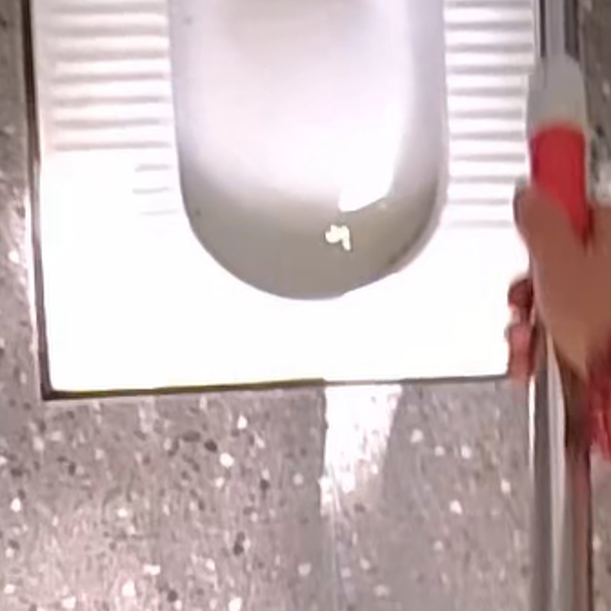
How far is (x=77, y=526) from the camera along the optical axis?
908 millimetres

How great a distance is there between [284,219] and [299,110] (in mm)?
103

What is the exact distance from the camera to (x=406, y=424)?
93.4cm

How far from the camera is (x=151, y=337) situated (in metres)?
0.923

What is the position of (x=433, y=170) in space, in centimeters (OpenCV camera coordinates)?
(11.1, -11.8, 100.2)

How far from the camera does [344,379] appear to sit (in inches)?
36.53

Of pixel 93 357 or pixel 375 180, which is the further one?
pixel 375 180

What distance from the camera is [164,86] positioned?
0.924 metres

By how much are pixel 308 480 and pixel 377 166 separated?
0.924ft

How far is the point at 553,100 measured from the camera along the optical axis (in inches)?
23.06

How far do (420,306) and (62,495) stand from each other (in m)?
0.319

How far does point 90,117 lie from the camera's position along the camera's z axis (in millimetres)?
919

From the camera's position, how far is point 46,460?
90.4 cm

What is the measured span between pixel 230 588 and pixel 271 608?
0.122 ft

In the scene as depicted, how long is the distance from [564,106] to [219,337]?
0.417 metres

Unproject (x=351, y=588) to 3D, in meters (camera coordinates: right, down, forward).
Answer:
(0.037, 0.226, 0.934)

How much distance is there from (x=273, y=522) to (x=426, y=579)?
132 mm

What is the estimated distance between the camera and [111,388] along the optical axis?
91.8 centimetres

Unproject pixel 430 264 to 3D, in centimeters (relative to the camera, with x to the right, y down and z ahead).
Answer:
(10.1, -3.3, 94.1)
